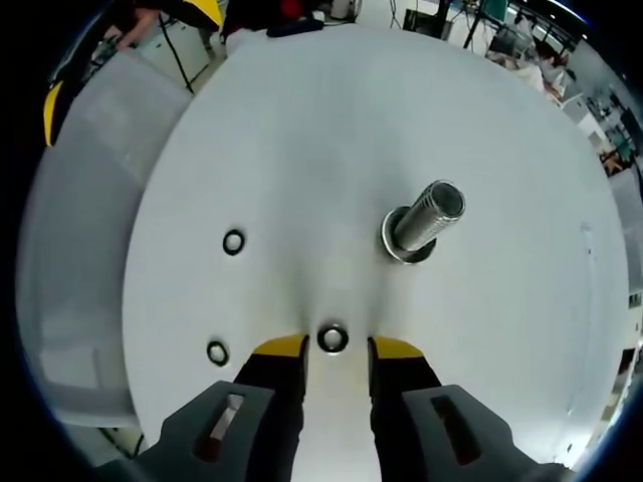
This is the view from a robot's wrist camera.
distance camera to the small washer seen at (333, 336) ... 4.8 in
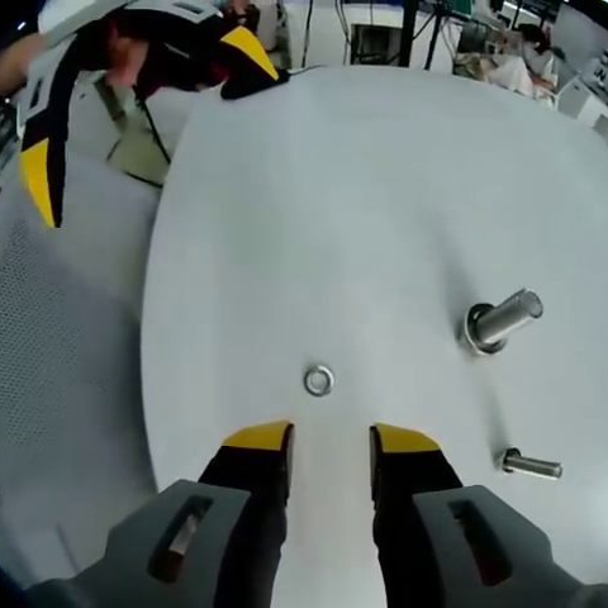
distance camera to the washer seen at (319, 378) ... 6.3 in
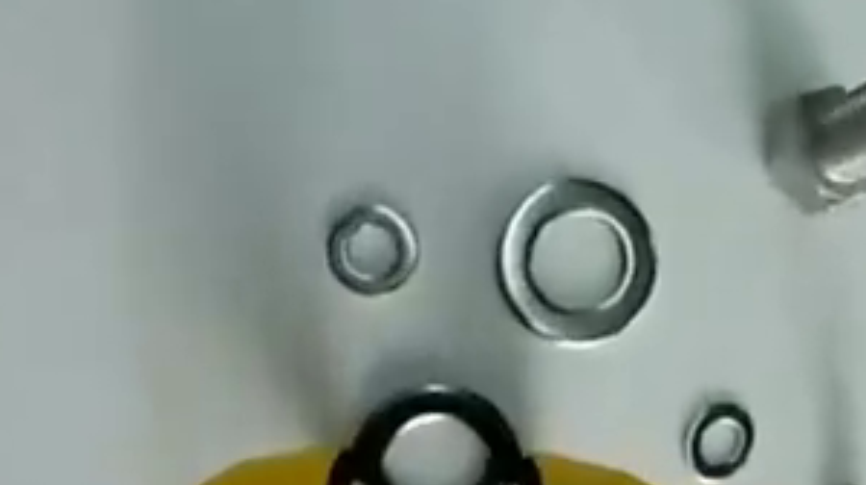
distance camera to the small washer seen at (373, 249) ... 5.0 in
